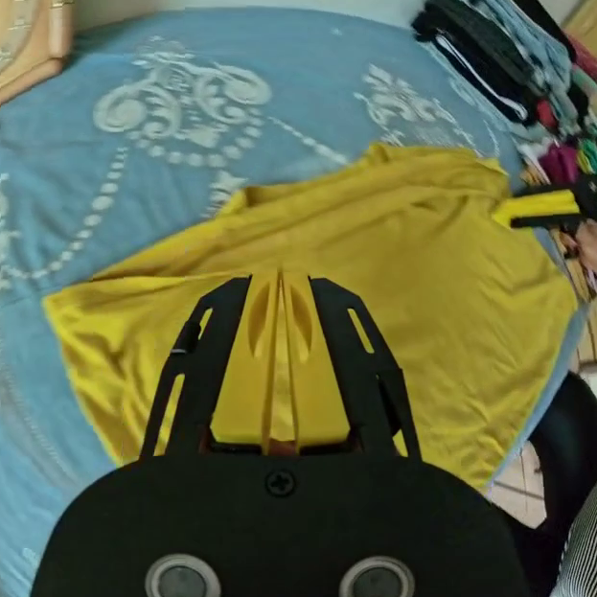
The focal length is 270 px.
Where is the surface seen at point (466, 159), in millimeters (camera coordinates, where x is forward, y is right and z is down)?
(402, 315, -248)

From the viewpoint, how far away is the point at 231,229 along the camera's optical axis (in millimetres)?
255

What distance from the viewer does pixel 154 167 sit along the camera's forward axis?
0.855ft

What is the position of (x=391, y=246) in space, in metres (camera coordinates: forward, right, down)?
(0.312, 0.113, -0.061)

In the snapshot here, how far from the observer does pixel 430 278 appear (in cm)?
31.9

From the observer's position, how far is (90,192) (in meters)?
0.233

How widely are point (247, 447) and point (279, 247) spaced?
8.78 inches

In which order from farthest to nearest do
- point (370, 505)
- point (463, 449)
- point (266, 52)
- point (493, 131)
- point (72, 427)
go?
point (493, 131) > point (266, 52) > point (463, 449) > point (72, 427) > point (370, 505)

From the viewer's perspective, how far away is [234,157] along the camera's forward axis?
0.290m

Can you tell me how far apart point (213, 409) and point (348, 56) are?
64.3 centimetres

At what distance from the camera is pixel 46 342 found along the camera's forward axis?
0.189 meters

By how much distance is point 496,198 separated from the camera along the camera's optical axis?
1.313 ft

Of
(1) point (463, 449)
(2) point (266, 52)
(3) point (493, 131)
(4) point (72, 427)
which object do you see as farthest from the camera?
(3) point (493, 131)

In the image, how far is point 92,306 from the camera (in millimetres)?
198

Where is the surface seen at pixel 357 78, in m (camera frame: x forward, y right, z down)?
(0.397, 0.121, -0.412)

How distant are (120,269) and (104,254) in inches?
1.31

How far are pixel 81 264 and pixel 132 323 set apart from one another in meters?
0.092

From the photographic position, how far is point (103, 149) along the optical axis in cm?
24.6

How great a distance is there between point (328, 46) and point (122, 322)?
0.618m

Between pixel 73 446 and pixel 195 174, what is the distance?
315 mm

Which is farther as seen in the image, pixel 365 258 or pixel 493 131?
pixel 493 131

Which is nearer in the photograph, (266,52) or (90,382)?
(90,382)

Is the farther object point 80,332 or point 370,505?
point 80,332
